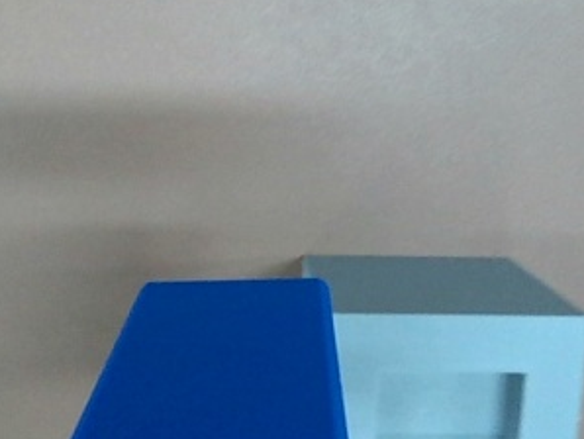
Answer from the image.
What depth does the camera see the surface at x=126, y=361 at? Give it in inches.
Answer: 5.7 inches from the camera.
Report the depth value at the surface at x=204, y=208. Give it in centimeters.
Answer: Roughly 31.8 centimeters.
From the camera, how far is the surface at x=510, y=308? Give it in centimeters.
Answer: It's 26.2 centimeters away.
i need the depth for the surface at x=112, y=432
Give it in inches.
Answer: 4.8 inches, roughly.
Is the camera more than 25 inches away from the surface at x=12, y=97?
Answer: Nope
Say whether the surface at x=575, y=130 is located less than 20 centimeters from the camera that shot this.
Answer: Nope
